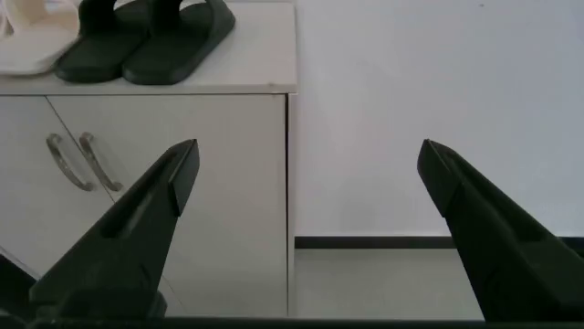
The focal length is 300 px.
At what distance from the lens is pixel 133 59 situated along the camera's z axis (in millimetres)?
365

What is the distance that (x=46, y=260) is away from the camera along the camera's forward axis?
0.578m

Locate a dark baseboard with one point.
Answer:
(374, 242)

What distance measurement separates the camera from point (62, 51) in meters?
0.387

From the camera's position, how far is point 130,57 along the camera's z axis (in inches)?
14.61

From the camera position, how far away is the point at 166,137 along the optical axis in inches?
15.41
